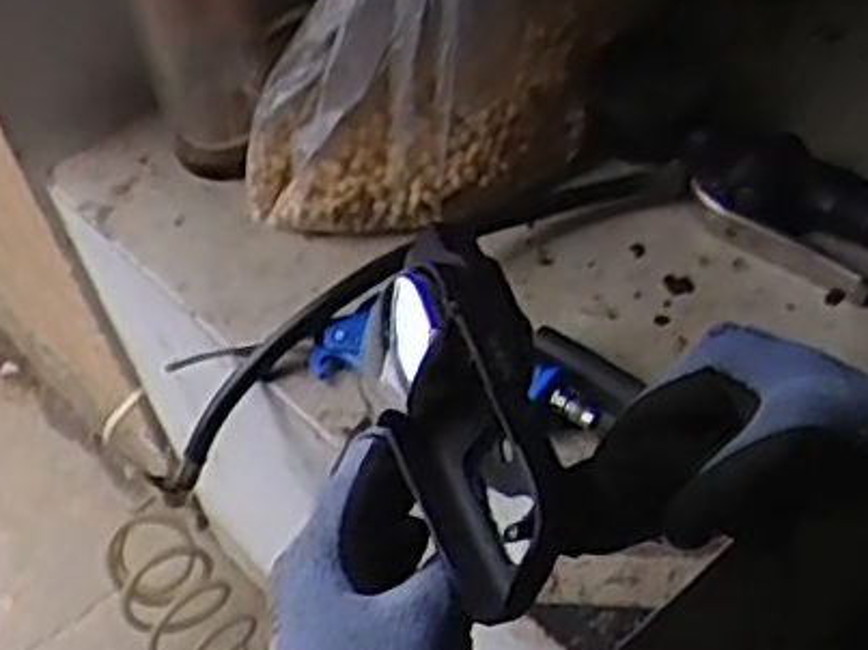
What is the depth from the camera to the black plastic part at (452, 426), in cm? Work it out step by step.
Edges: (419, 237), (510, 621)
True size parallel to the image plane: about 13.5 cm
Size in the image = sqrt((510 - 419)^2 + (621 - 237)^2) = 395 px
Focal length: about 1220 px
Depth = focal length * true size / size in the image = 1220 * 13.5 / 395 = 41.7 cm
